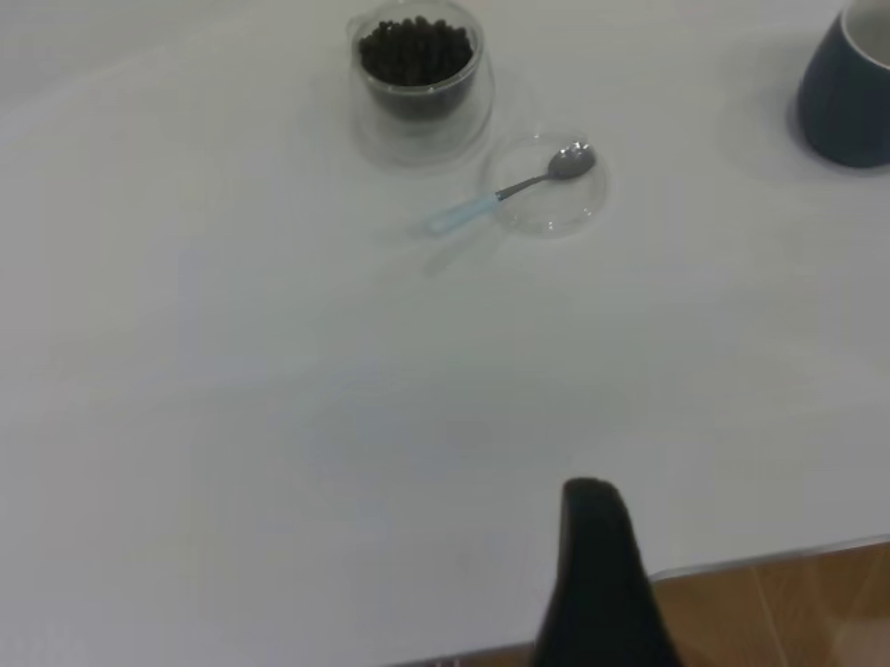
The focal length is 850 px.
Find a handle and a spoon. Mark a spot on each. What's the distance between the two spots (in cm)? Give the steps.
Handle: pixel (447, 221), depth ≈ 57.5 cm
Spoon: pixel (576, 159), depth ≈ 59.0 cm
Difference in the image plane ≈ 10.0 cm
Depth difference = 59.0 - 57.5 = 1.5 cm
Distance = √(difference in the image plane² + depth difference²) = √(10.0² + 1.5²) = 10.1 cm
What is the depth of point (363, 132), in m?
0.613
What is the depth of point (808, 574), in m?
1.352
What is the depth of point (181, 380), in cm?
52.9
